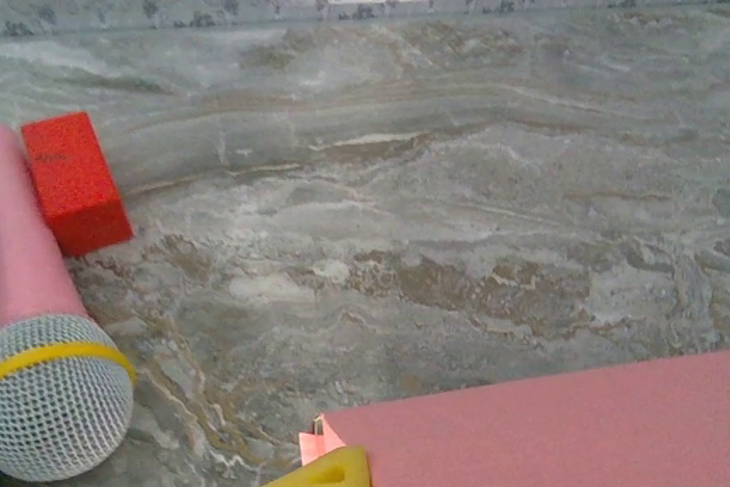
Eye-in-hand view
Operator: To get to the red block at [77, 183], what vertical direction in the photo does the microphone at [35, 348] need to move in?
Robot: up
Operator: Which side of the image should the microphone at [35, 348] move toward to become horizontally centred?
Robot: right
